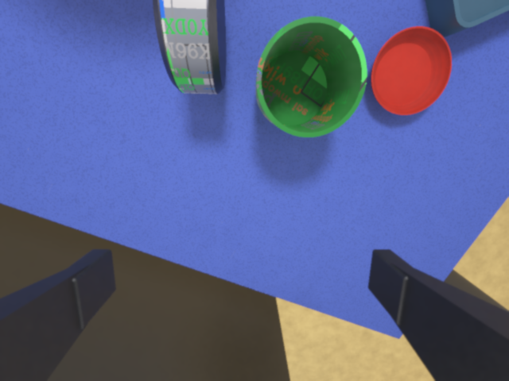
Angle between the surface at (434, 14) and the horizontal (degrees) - 90°
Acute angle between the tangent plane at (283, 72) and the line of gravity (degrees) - 90°
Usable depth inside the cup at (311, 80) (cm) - 6.5cm
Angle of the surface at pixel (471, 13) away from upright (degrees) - 90°
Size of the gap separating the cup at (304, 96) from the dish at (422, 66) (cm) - 3.2cm
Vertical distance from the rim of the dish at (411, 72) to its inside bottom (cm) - 1.2cm
